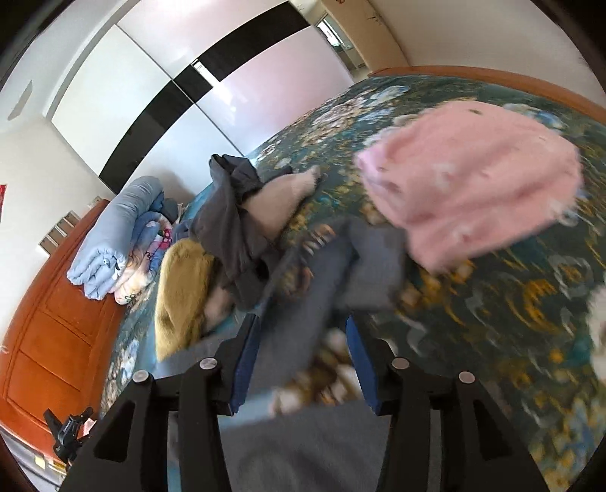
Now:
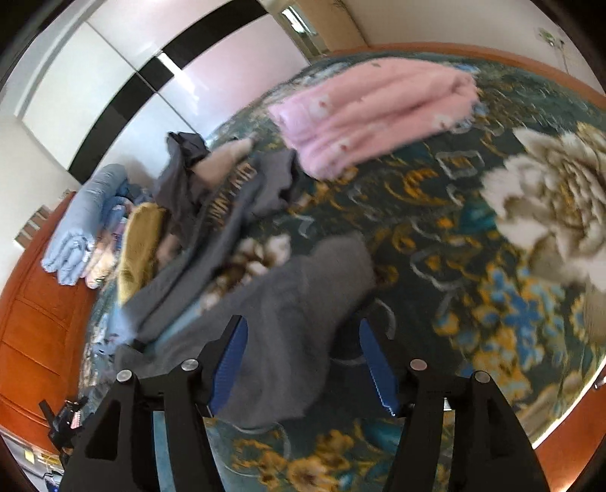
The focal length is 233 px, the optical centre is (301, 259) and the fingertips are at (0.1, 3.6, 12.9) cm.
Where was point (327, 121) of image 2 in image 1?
[449, 199]
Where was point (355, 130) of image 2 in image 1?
[478, 214]
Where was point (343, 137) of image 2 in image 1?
[465, 223]
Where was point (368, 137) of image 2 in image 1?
[490, 225]
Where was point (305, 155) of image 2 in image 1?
[417, 240]
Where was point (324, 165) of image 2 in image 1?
[442, 259]
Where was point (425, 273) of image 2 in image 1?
[531, 409]
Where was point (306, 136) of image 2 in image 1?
[421, 215]
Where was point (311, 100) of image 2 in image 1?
[432, 167]
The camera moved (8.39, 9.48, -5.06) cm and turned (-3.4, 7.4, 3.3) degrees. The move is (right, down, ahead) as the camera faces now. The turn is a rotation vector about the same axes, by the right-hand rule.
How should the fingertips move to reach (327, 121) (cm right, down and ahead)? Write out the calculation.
In image 1: (449, 199)
Lens distortion: too large to triangulate
Estimated depth ≈ 25.3 cm
Right of the camera ≈ 3.3 cm
Down from the camera ≈ -17.2 cm
Offset = (right, down, depth) − fingertips = (3.3, -17.2, 25.3) − (0.1, 3.6, 12.9) = (3.2, -20.8, 12.4) cm
Is that point where the fingertips would close? no
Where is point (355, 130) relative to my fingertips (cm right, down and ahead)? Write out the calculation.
In image 1: (478, 214)
Lens distortion: too large to triangulate
Estimated depth ≈ 25.4 cm
Right of the camera ≈ 6.7 cm
Down from the camera ≈ -16.2 cm
Offset = (right, down, depth) − fingertips = (6.7, -16.2, 25.4) − (0.1, 3.6, 12.9) = (6.6, -19.8, 12.5) cm
Is that point where the fingertips would close? no
